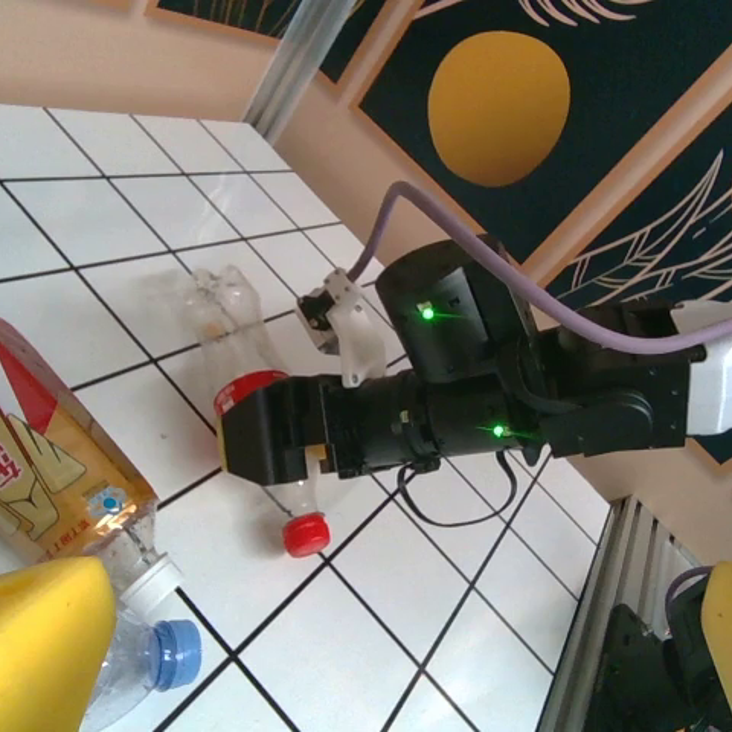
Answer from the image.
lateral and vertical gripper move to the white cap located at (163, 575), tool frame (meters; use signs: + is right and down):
(-0.125, 0.162)
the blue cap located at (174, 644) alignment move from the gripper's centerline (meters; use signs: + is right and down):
(-0.113, 0.180)
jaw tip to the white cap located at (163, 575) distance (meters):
0.261
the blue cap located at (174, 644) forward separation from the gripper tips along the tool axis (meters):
0.135
